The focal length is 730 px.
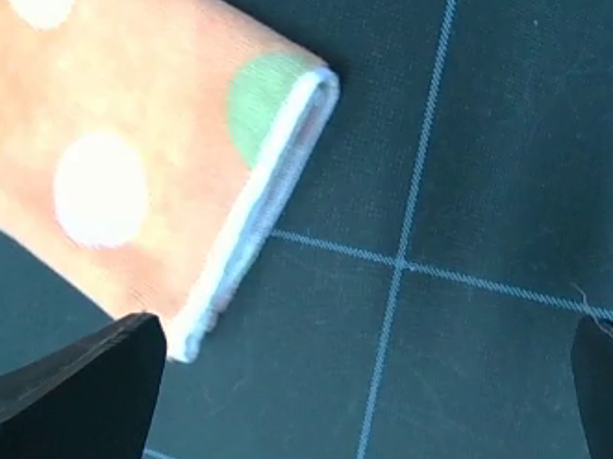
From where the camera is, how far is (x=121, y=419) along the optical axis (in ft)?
0.422

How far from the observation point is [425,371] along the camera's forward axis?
271mm

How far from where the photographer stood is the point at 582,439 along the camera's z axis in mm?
249

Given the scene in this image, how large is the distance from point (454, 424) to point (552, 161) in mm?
104

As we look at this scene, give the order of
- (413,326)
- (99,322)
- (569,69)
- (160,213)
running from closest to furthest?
(569,69) < (413,326) < (160,213) < (99,322)

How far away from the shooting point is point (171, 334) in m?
0.294

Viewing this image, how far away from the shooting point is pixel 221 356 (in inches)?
12.05

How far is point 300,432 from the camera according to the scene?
294 mm

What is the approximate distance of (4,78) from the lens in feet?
1.024

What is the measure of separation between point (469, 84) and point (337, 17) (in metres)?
0.057

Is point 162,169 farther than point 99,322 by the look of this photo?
No

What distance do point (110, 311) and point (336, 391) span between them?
10.0 cm

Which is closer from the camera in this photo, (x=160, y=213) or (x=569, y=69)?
(x=569, y=69)

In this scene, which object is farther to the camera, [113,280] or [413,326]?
[113,280]

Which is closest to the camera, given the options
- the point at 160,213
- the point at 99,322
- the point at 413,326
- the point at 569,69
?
the point at 569,69

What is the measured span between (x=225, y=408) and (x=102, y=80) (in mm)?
142

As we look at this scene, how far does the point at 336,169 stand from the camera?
0.915 feet

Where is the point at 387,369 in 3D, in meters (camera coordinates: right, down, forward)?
(0.032, 0.054, 0.276)

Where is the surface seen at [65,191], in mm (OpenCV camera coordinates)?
(-98, -15, 309)

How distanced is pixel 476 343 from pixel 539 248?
4.2 cm

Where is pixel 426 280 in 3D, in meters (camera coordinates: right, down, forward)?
(0.045, 0.019, 0.268)

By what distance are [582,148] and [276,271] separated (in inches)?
4.95

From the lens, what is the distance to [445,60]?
0.850 feet
